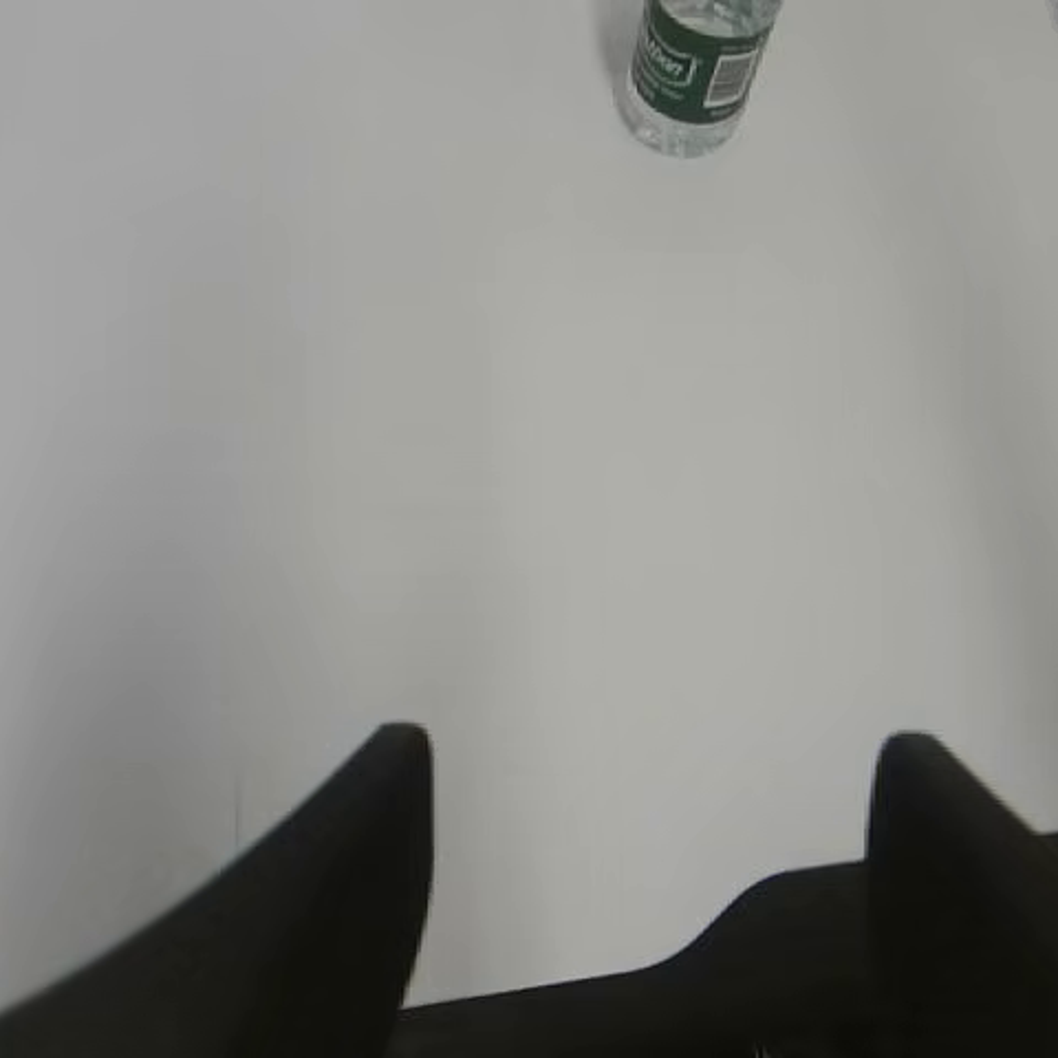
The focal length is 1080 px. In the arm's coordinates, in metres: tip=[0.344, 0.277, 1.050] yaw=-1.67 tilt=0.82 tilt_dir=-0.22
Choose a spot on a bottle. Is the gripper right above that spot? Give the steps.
Bottle: pixel (695, 71)
Going straight down, the gripper lands at: (552, 931)
Gap right in the picture ≈ 0.044 m
Gap up in the picture ≈ 0.339 m
Picture right, in the arm's axes = (cos(yaw), sin(yaw)) = (cos(-1.67), sin(-1.67)) = (-0.099, -0.995)
Picture up, in the arm's axes = (-sin(yaw), cos(yaw)) = (0.995, -0.099)
Move = gap right × picture right + gap up × picture up = 0.044 × (-0.099, -0.995) + 0.339 × (0.995, -0.099) = (0.333, -0.077) m
Target = tip + move = (0.344, 0.277) + (0.333, -0.077) = (0.677, 0.200) m
Distance to move = √(0.333² + (-0.077)²) = 0.342 m
Lined up (within 0.02 m)? 0.342 ≥ 0.02, so no
